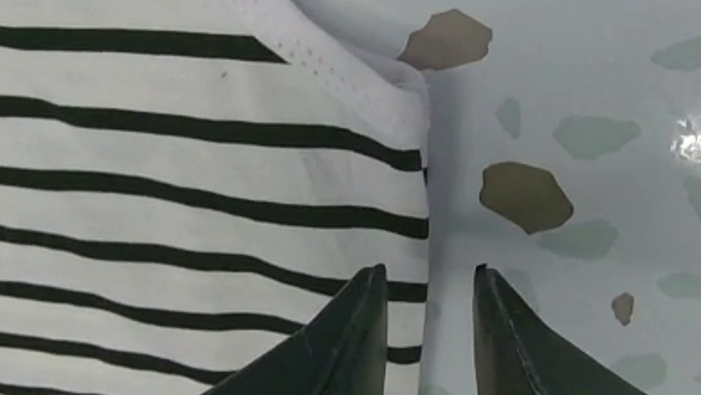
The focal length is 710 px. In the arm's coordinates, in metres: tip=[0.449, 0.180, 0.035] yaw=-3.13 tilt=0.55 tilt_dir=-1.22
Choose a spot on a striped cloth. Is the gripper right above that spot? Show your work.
Striped cloth: pixel (118, 168)
Spot straight below the gripper: (445, 244)
Offset right in the picture ≈ -0.083 m
Offset up in the picture ≈ 0.015 m
Picture right, in the arm's axes = (cos(yaw), sin(yaw)) = (cos(-3.13), sin(-3.13)) = (-1.000, -0.012)
Picture up, in the arm's axes = (-sin(yaw), cos(yaw)) = (0.012, -1.000)
Move = offset right × picture right + offset up × picture up = -0.083 × (-1.000, -0.012) + 0.015 × (0.012, -1.000) = (0.083, -0.014) m
Target = tip + move = (0.449, 0.180) + (0.083, -0.014) = (0.532, 0.166) m
Distance to move = √(0.083² + (-0.014)²) = 0.084 m
Lined up (within 0.02 m)? 0.084 ≥ 0.02, so no
